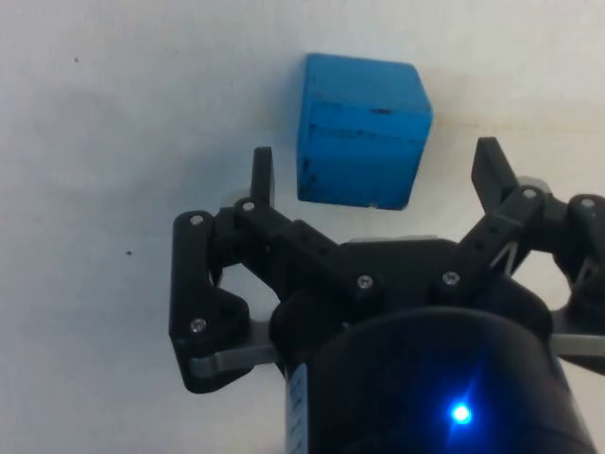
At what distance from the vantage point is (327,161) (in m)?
0.239

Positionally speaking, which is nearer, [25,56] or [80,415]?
[25,56]

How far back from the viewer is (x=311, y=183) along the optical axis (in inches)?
9.69

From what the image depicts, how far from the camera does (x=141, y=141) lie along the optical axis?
0.291 metres

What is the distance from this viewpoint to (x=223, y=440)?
1.470ft

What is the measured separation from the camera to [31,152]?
0.295 m

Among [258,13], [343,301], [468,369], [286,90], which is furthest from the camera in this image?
[286,90]

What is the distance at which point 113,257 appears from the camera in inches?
13.28

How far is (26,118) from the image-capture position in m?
0.283

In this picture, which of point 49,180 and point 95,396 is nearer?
point 49,180

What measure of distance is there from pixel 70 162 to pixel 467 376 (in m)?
0.252

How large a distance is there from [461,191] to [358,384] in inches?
8.69

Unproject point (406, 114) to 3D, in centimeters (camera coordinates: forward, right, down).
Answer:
(22.7, 4.0, -4.8)

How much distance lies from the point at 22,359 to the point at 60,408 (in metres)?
0.054

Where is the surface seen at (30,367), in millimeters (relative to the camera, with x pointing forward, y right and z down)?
(396, -187, 89)

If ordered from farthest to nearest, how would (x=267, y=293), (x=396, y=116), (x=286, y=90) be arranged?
(x=267, y=293)
(x=286, y=90)
(x=396, y=116)

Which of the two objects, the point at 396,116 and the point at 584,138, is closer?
the point at 396,116

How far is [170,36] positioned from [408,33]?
10.7cm

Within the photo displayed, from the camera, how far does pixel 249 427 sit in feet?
1.439

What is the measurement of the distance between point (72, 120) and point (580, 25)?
0.790 feet

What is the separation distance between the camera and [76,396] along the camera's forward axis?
0.415m

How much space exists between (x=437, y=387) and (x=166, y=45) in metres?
0.212

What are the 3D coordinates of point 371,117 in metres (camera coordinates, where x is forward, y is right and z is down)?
(0.228, 0.026, -0.047)
